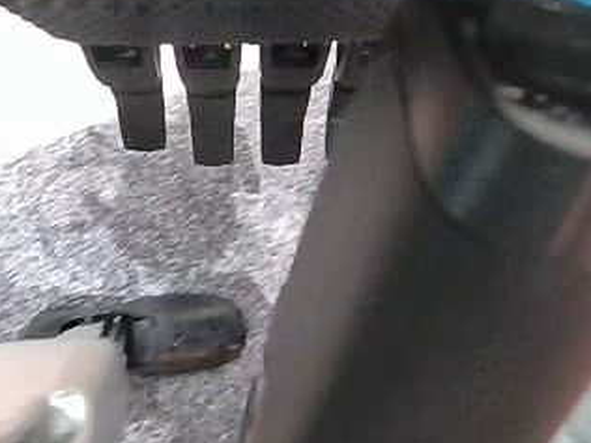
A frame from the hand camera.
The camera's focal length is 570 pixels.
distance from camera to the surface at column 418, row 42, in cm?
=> 5.8
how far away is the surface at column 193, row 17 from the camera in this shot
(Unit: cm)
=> 7.6
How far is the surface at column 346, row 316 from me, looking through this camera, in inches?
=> 2.6
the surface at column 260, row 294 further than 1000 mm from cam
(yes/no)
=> No.
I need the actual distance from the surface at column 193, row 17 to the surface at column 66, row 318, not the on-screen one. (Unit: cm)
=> 42.3
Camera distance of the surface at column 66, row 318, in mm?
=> 446
